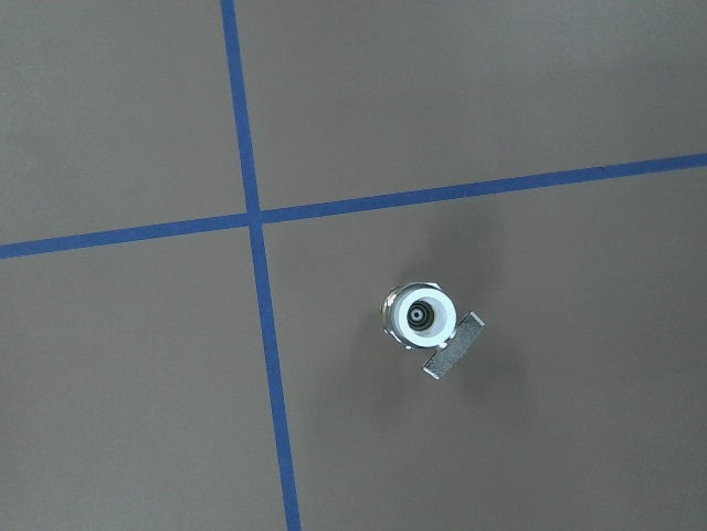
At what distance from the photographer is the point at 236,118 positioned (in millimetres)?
386

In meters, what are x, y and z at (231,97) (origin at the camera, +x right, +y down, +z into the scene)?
(-0.092, -0.128, 0.387)

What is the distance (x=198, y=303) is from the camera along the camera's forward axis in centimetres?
38.0

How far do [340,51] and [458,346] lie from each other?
0.778ft

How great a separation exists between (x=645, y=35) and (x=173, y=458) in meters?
0.485

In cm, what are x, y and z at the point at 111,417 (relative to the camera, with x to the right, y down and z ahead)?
(-17.7, 11.0, 37.5)

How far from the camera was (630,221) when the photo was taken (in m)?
0.396

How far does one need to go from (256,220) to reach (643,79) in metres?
0.320

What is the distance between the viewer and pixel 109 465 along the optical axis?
0.374 meters

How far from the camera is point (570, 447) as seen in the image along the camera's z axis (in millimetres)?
387

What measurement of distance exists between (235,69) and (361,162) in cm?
11.8

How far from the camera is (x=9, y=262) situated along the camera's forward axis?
37.6 cm

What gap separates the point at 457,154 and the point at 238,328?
8.33 inches

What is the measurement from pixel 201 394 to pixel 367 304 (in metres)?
0.139

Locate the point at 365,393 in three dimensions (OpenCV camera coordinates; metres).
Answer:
(0.009, 0.094, 0.383)

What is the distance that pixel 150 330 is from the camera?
1.241 feet

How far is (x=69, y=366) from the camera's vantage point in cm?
37.5

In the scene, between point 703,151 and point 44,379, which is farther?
point 703,151

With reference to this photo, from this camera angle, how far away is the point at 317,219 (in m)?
0.386
